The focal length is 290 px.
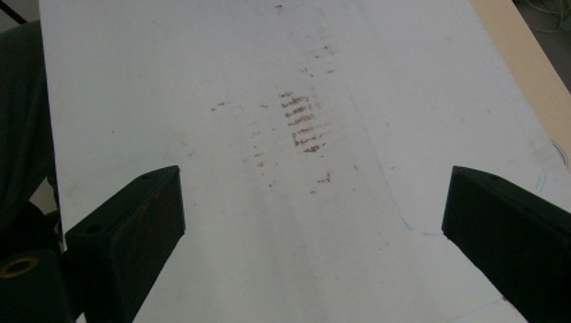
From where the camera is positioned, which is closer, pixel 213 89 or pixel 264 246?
pixel 264 246

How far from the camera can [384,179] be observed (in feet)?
0.98

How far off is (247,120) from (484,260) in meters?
0.25

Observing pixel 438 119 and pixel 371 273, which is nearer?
pixel 371 273

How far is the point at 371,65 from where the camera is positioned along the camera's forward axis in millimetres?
335

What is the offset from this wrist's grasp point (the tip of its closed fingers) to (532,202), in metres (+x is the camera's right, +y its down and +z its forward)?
(0.052, 0.004, -0.041)

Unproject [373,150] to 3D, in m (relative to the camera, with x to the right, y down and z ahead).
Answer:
(0.093, -0.011, 0.306)

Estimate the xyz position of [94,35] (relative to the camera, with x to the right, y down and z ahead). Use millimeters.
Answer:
(-206, -136, 315)

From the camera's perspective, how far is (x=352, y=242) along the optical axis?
0.907ft

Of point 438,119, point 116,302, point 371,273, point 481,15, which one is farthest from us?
point 481,15

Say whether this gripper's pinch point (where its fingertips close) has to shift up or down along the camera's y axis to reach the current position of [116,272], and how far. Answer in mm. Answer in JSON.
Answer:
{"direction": "down", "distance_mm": 17}

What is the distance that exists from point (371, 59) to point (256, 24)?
13.8 centimetres

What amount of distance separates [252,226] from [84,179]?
0.16 meters

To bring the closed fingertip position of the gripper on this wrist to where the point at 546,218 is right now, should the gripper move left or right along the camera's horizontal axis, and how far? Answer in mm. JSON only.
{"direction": "right", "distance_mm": 49}

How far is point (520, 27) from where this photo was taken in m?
0.39

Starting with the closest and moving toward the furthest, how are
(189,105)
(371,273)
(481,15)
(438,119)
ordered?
(371,273), (189,105), (438,119), (481,15)

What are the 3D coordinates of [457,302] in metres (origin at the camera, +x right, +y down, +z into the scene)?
(0.160, 0.131, 0.270)

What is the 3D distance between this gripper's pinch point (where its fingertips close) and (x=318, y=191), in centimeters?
17.8

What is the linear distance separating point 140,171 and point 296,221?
0.512ft

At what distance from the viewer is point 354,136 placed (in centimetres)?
30.8

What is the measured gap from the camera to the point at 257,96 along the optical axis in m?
0.31

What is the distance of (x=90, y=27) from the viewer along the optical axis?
12.50 inches

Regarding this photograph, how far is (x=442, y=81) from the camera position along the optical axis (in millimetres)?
339

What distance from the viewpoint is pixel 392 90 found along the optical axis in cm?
32.8

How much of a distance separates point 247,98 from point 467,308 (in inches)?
11.59

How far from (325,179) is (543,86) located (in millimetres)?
315

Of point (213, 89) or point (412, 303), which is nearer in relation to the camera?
point (412, 303)
